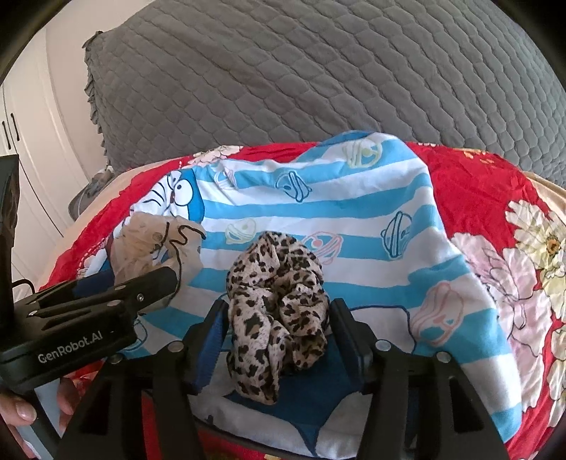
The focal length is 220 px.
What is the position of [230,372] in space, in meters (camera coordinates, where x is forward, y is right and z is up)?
(0.086, -0.023, -0.057)

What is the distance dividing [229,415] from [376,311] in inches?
4.16

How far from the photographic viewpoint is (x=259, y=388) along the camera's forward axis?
7.9 centimetres

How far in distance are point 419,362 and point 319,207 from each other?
16.3 centimetres

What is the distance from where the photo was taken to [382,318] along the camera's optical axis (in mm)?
122

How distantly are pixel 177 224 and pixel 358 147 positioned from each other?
17.8 centimetres

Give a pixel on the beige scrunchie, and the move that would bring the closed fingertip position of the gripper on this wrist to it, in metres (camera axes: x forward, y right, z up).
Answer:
[155, 245], offset (0.036, -0.109, 0.039)

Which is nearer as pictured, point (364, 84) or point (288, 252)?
point (288, 252)

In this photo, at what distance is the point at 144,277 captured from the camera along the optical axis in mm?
113

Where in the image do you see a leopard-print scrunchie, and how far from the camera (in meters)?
(279, 304), 0.113 meters

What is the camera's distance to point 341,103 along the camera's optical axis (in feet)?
1.103

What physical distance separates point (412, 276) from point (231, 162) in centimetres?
22.0

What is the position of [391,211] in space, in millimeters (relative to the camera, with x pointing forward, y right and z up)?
(166, 93, 30)

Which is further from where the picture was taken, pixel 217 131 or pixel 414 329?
pixel 217 131

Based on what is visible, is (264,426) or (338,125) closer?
(264,426)

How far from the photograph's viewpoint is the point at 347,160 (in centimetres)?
18.1

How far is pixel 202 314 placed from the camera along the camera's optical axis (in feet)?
0.509

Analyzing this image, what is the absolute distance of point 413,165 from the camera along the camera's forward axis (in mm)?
151

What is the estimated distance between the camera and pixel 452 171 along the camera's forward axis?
0.200 m
